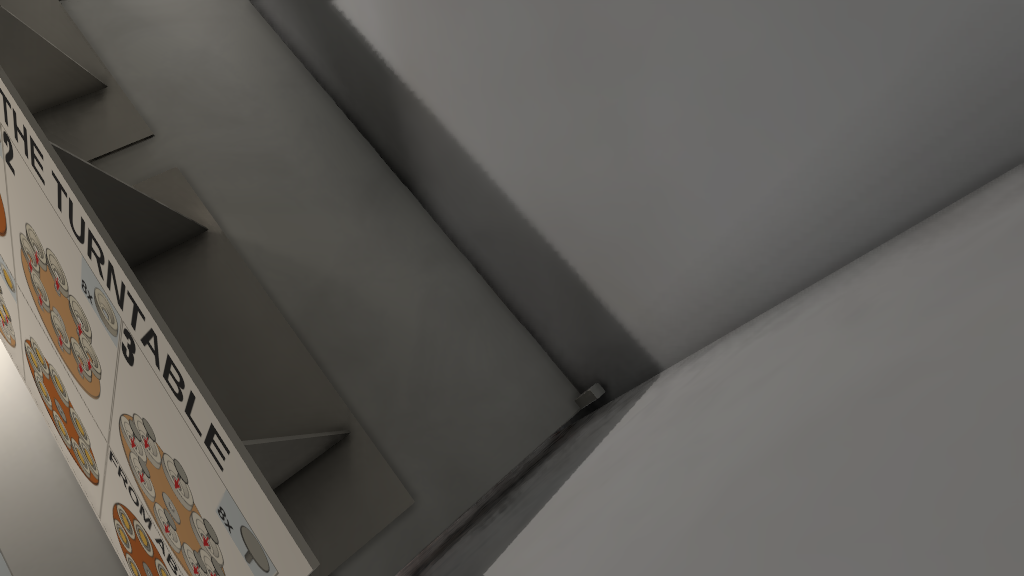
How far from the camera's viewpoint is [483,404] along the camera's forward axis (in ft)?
1.572

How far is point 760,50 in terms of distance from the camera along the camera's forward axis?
0.186 m

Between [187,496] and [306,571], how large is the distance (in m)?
0.101

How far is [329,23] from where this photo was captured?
483 mm

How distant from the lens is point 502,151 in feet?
1.202

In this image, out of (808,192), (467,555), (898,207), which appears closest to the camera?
(898,207)

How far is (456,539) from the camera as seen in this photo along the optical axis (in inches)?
16.21

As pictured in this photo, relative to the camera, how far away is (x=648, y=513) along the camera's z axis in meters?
0.123

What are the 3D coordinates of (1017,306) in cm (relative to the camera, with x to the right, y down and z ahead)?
(8.1, 0.3, 8.0)

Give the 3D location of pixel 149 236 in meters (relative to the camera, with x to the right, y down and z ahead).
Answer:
(-0.331, -0.047, 0.457)

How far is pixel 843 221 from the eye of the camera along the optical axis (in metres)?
0.197

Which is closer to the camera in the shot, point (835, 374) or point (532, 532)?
point (835, 374)

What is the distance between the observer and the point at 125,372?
247mm

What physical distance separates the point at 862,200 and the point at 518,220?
0.253 m

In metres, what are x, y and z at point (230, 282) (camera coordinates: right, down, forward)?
(-0.272, -0.005, 0.482)

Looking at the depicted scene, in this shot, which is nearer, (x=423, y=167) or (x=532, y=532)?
(x=532, y=532)

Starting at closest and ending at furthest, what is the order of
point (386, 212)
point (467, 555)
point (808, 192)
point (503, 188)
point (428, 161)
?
point (808, 192), point (467, 555), point (503, 188), point (428, 161), point (386, 212)

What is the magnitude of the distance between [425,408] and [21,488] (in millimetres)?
316

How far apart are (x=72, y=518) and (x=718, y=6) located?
1.793ft

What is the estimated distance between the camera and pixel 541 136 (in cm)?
32.0

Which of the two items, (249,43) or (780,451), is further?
(249,43)

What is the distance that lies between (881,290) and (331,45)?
53.0 cm

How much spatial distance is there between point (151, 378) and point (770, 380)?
0.828 feet
